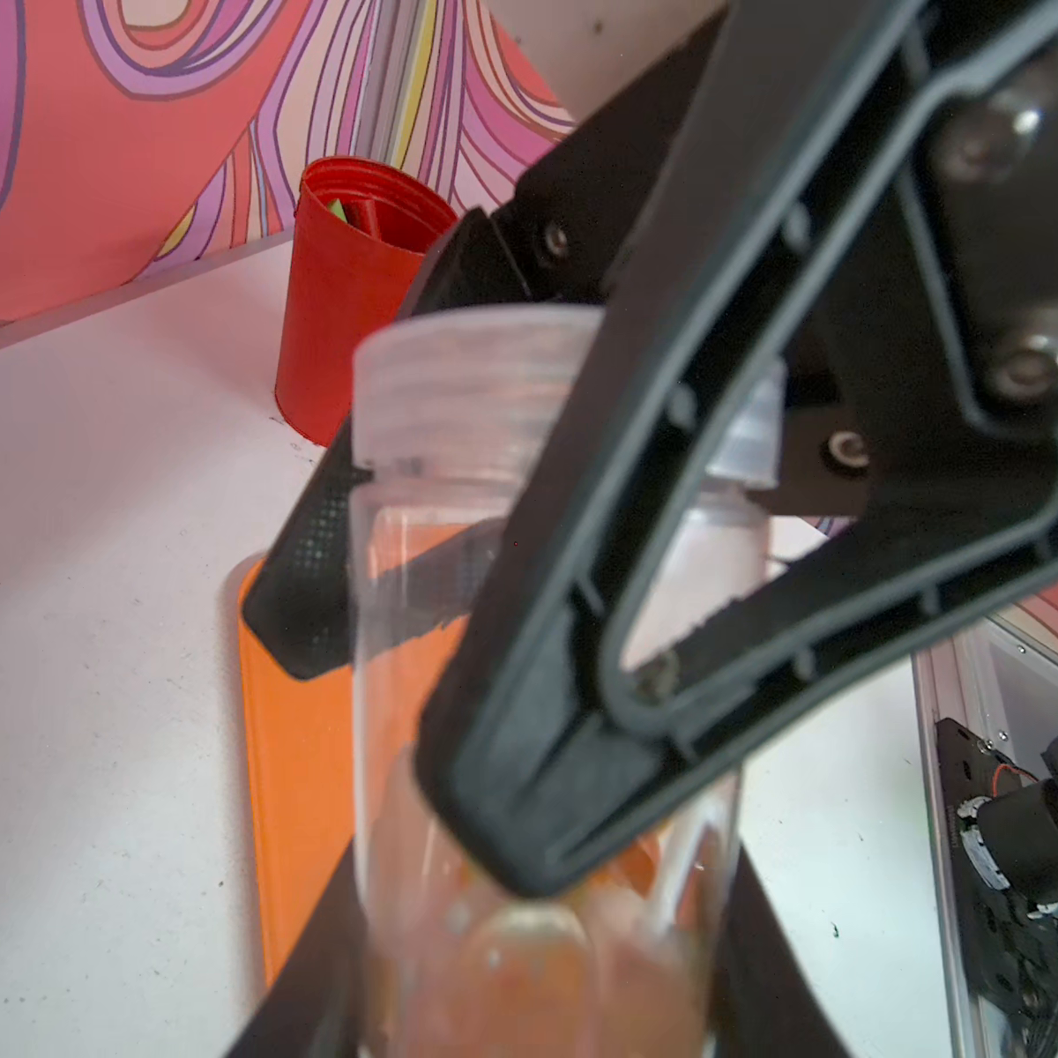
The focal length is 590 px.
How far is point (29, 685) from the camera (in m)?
0.276
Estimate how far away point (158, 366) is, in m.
0.426
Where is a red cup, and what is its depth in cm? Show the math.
Position in the image: (404, 211)
Endpoints: (276, 380), (394, 169)
Apparent size = sqrt((394 - 276)^2 + (380 - 169)^2) = 242 px
Physical size: about 16.0 cm
Distance = focal length * physical size / apparent size = 590 * 16.0 / 242 = 39.0 cm
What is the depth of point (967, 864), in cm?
40.7
